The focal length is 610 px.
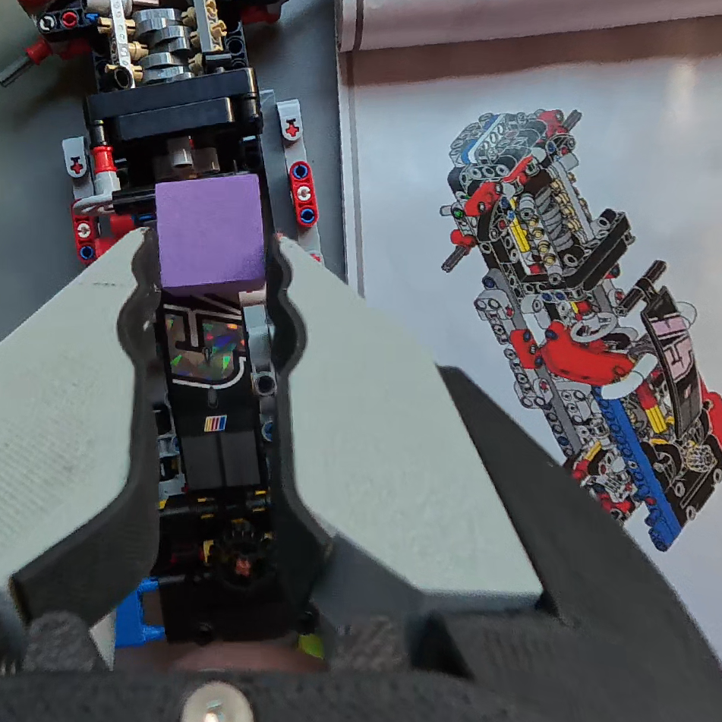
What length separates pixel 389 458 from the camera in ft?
0.274

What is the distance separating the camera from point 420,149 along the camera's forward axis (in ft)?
0.770

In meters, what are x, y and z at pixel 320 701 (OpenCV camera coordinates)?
(-0.004, 0.028, 0.055)

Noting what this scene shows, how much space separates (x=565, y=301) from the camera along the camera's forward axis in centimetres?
25.1

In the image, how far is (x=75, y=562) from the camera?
0.209 ft

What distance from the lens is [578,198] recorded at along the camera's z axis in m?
0.246

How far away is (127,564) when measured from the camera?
70 mm

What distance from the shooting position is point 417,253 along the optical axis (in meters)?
0.239

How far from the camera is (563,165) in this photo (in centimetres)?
24.4

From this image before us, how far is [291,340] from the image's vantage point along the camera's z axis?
107mm
